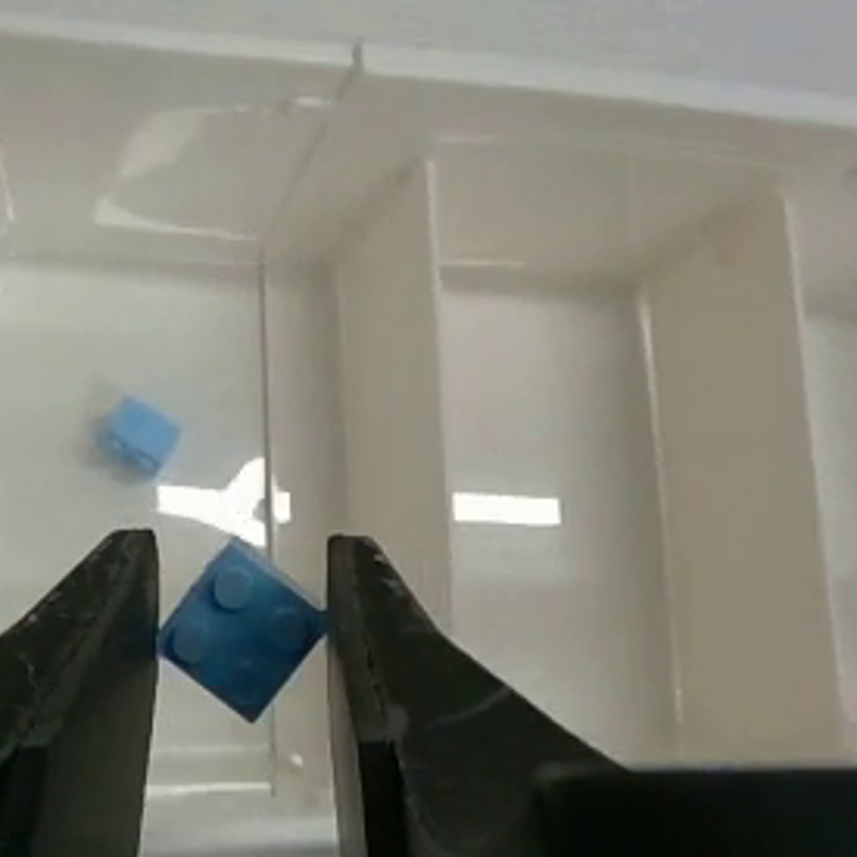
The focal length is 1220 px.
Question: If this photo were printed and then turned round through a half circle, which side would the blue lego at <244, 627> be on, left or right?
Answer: Right

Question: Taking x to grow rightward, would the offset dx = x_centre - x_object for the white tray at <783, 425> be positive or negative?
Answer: Negative

